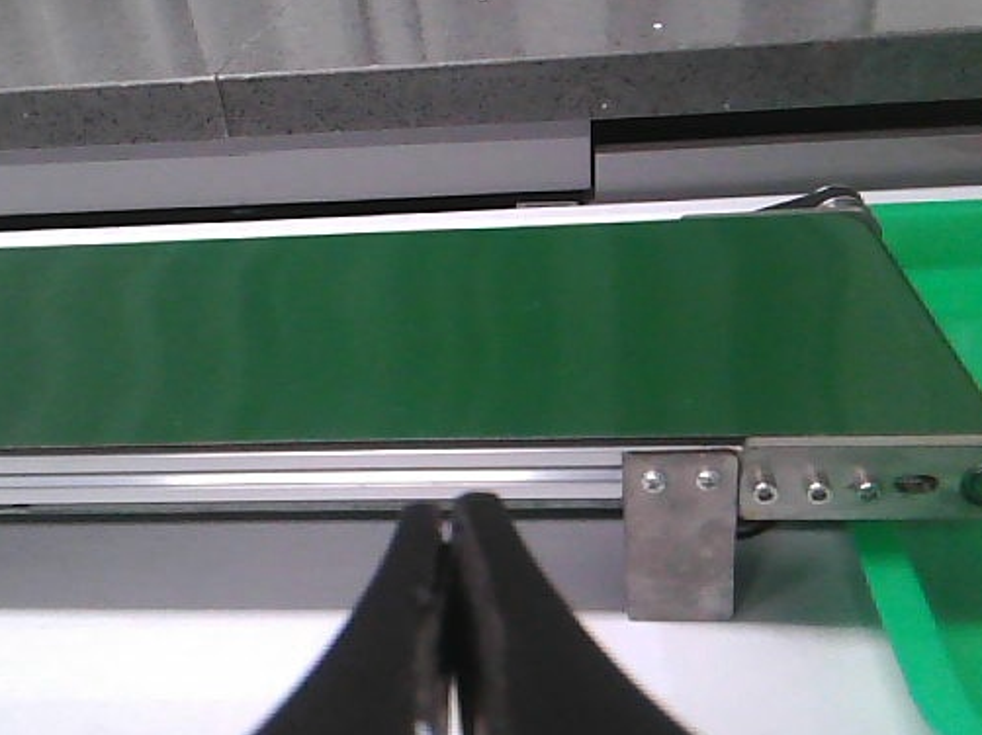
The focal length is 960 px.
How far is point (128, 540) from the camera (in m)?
0.379
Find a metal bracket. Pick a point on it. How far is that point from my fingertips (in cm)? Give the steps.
Where the fingertips would meet: pixel (466, 573), depth ≈ 11.7 cm
Metal bracket: pixel (679, 493), depth ≈ 29.4 cm
Ahead = object depth - fingertip depth = 29.4 - 11.7 = 17.7 cm
Right of the fingertips ≈ 6.9 cm
Down from the fingertips ≈ 2.4 cm
Total distance = sqrt(ahead^2 + right^2 + down^2) = sqrt(17.7^2 + 6.9^2 + 2.4^2) = 19.1 cm
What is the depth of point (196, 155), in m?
0.622
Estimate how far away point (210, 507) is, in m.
0.326
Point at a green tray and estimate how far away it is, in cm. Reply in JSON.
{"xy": [977, 597], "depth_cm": 31.3}
